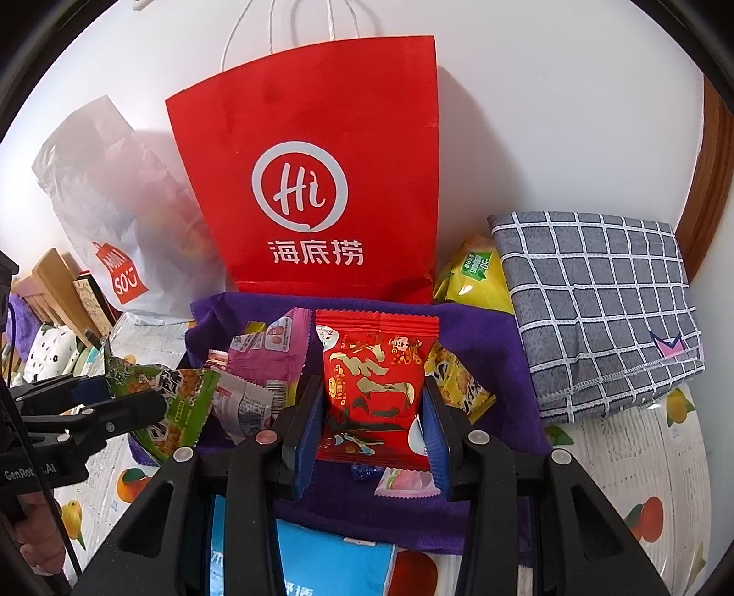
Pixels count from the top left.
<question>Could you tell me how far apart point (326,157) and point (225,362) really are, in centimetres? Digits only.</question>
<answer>22.1</answer>
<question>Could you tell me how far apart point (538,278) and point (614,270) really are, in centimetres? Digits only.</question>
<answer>12.6</answer>
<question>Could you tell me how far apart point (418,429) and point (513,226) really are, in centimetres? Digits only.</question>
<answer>26.0</answer>
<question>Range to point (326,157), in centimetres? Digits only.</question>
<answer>18.6</answer>
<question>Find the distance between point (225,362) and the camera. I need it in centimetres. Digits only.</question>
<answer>26.4</answer>
